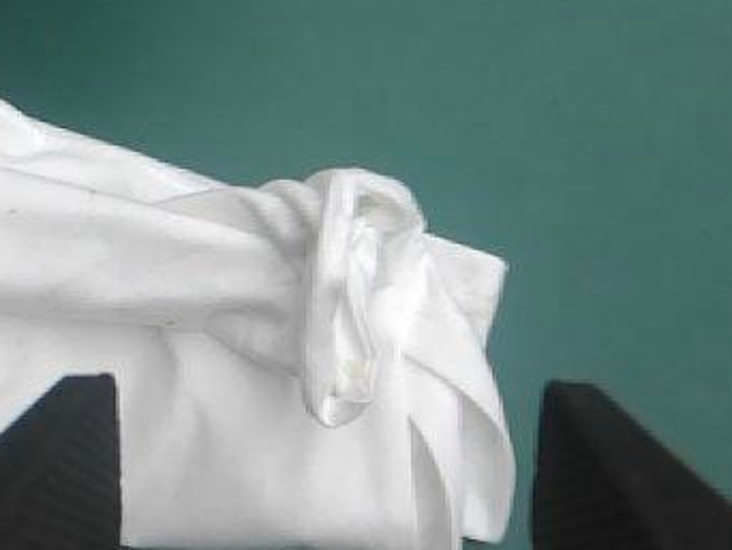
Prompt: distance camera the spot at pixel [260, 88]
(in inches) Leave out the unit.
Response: 15.3

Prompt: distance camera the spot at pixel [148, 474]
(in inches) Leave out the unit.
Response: 13.7

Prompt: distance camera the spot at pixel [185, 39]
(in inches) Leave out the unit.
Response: 15.3

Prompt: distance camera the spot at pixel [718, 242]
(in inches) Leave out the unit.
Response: 15.4

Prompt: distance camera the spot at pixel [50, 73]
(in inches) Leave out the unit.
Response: 15.0

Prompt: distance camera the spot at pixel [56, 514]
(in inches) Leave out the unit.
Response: 3.9

